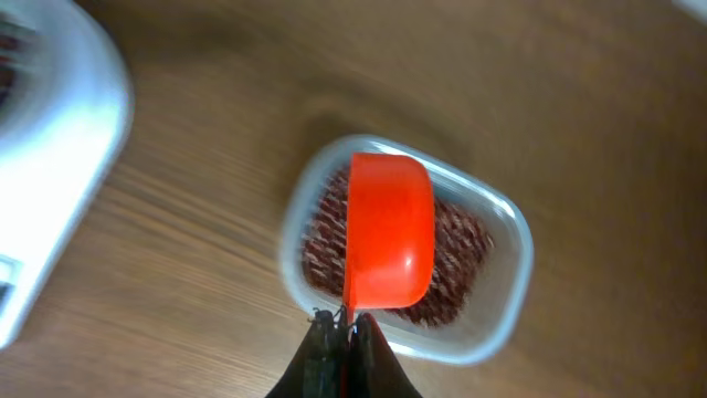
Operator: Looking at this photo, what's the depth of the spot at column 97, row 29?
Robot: About 10.1 in
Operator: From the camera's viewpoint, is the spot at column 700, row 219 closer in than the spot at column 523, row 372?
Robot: No
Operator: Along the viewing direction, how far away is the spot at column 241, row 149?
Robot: About 10.8 in
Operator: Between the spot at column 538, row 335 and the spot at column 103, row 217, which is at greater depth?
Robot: The spot at column 538, row 335
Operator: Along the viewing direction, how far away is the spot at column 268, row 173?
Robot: About 10.9 in
